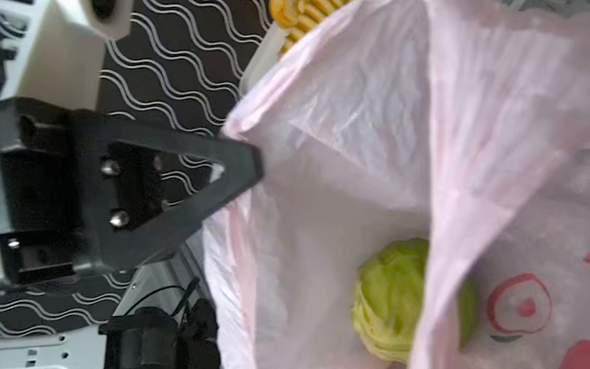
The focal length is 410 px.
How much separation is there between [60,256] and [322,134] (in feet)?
0.400

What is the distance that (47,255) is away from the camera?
173mm

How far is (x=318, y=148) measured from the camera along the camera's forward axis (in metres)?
0.194

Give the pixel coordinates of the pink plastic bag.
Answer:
(546, 74)

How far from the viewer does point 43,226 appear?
17.0 centimetres

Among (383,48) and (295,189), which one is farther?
(295,189)

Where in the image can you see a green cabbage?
[392,299]

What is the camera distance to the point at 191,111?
27.14 inches

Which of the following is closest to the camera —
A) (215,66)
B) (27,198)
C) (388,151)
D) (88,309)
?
(27,198)

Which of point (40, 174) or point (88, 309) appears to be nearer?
point (40, 174)

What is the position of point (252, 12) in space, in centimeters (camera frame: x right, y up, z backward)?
(-6.4, 24.1, -67.5)

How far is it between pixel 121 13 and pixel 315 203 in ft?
0.421

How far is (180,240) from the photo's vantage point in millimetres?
191

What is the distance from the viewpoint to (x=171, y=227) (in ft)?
0.596

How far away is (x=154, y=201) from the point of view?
0.672 ft

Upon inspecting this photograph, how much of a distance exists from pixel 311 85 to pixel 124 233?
0.099 metres

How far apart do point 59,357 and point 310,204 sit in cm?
34.4

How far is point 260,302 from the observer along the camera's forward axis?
0.197 meters

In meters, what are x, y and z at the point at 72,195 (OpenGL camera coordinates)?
(-0.095, -0.006, -0.182)
